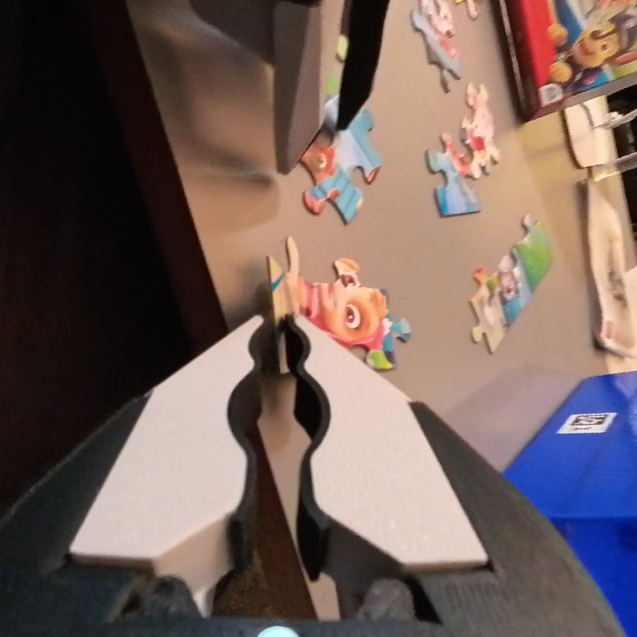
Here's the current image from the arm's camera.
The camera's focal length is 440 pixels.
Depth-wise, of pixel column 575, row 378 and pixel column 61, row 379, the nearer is pixel column 61, row 379.
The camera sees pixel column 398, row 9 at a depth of 30.7 cm.
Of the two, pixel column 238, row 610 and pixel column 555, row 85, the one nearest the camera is pixel column 238, row 610.
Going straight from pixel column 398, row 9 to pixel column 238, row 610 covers 36.6 cm.
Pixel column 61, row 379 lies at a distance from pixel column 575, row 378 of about 44.9 cm.
